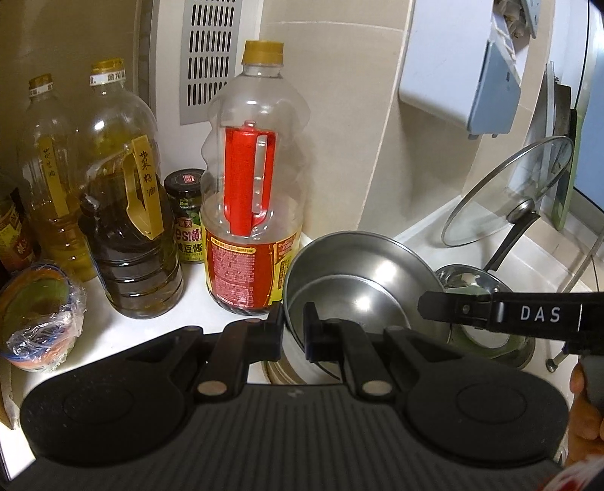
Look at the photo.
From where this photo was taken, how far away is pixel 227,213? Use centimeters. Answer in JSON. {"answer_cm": 24.6}
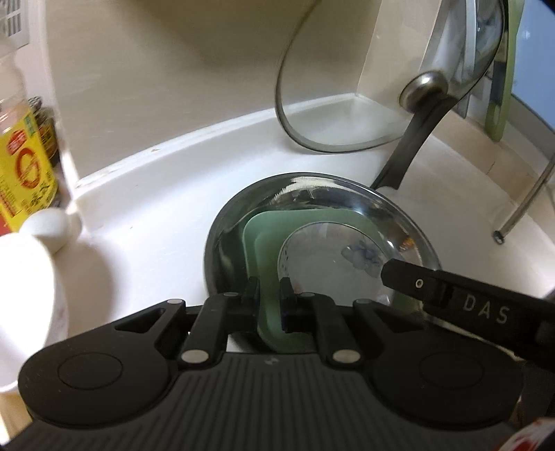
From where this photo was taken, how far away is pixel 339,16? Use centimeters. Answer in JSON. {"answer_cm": 27.1}
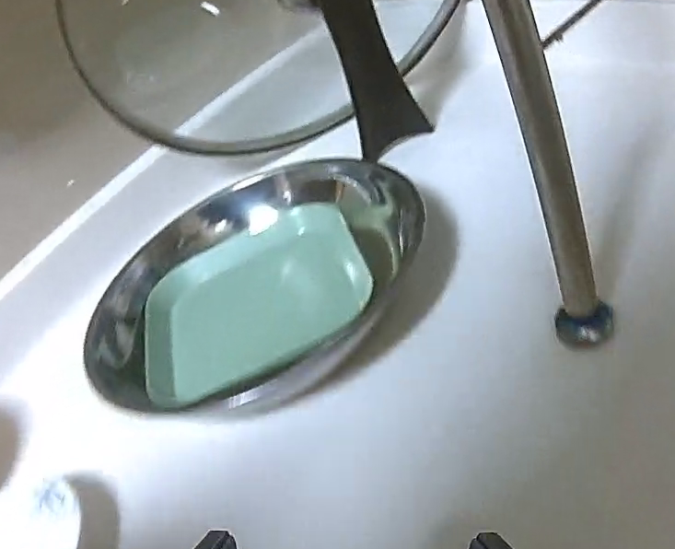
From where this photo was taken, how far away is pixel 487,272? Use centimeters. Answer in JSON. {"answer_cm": 36.5}
